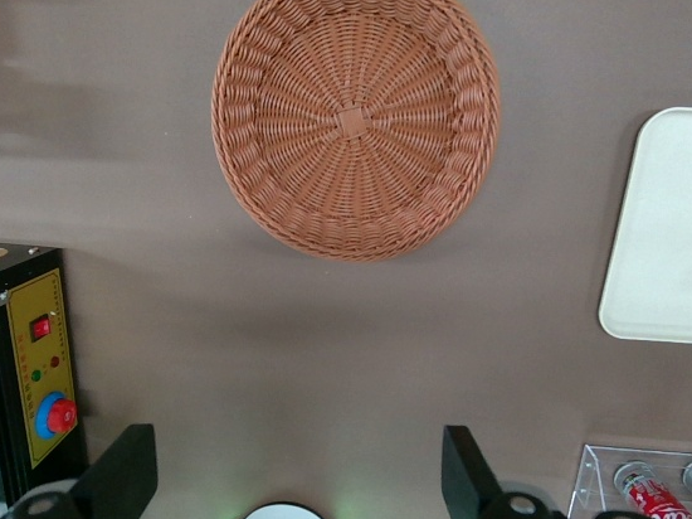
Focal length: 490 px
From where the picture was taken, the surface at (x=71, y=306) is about 63.1cm away.
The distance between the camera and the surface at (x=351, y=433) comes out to 65.6cm.
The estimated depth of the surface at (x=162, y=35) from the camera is 53.8cm.
